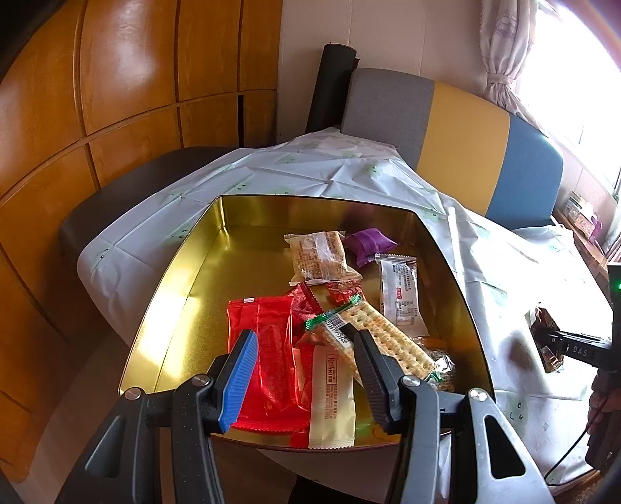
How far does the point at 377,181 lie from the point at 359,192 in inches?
2.79

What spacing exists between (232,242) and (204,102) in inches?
33.51

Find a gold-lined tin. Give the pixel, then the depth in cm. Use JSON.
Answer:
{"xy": [186, 271], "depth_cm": 23.2}

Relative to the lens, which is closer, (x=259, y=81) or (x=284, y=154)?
(x=284, y=154)

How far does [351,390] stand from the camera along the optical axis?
157mm

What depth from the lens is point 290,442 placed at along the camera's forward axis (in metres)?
0.143

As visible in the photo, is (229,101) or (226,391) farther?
(229,101)

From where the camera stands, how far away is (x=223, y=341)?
20.4cm

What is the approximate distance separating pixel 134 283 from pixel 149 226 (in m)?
0.131

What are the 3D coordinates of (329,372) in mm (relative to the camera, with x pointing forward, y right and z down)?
(166, 18, 76)

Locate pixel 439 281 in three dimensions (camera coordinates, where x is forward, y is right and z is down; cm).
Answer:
(23.2, 14.6, 1.1)

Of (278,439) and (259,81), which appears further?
(259,81)

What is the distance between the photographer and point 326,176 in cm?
46.4

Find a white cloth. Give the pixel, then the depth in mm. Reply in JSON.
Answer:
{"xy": [311, 171], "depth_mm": 480}

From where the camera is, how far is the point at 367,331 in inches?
4.30

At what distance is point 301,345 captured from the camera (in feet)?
0.600

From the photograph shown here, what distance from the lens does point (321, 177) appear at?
18.14 inches

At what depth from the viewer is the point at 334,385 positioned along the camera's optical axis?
6.27 inches

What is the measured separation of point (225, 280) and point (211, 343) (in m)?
0.077
